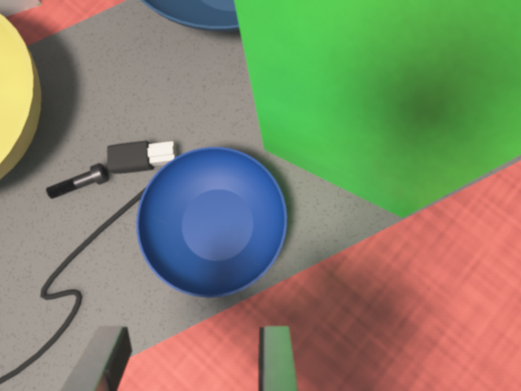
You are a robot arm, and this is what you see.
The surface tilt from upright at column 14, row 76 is 52 degrees.
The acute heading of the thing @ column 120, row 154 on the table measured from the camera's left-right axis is 6 degrees.
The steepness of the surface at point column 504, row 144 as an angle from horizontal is 90 degrees.
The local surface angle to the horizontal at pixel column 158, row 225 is 37 degrees.
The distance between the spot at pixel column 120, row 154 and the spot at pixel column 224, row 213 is 7 cm.
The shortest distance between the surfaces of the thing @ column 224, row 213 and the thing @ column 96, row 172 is 3 cm.
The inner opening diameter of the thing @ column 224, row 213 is 8 cm.
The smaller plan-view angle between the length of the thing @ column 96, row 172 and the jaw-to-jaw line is 22 degrees.
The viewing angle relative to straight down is 12 degrees.
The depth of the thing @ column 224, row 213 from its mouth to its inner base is 2 cm.
